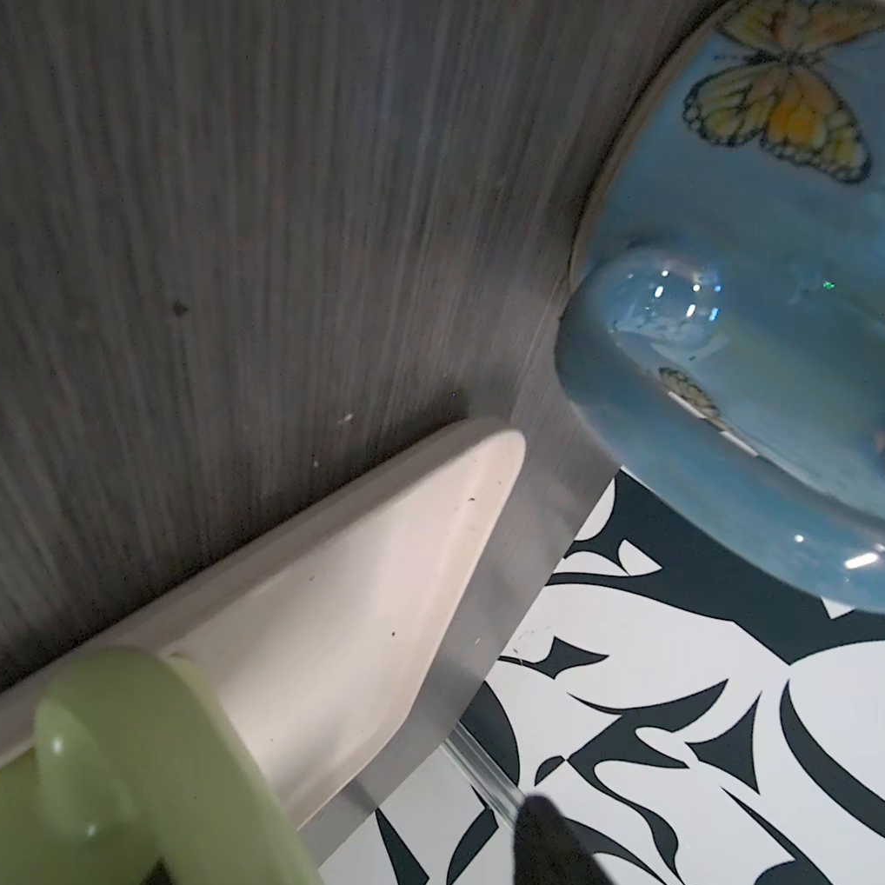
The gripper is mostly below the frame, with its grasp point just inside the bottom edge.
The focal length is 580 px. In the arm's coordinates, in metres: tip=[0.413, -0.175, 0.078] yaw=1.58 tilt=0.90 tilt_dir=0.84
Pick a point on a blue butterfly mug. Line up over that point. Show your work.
Blue butterfly mug: at (874, 323)
Going straight down, the gripper lands at: (183, 600)
Error right in the image ≈ 0.120 m
Error up in the image ≈ 0.032 m
Image right, in the arm's axes = (cos(yaw), sin(yaw)) = (cos(1.58), sin(1.58)) = (-0.009, 1.000)
Image up, in the arm's axes = (-sin(yaw), cos(yaw)) = (-1.000, -0.009)
Move = error right · image right + error up · image up = 0.120 · (-0.009, 1.000) + 0.032 · (-1.000, -0.009) = (-0.033, 0.120) m
New position = tip + move = (0.413, -0.175) + (-0.033, 0.120) = (0.380, -0.055) m
Length of the move = √((-0.033)² + 0.120²) = 0.124 m
Already lined up (within 0.02 m)? 0.124 ≥ 0.02, so no
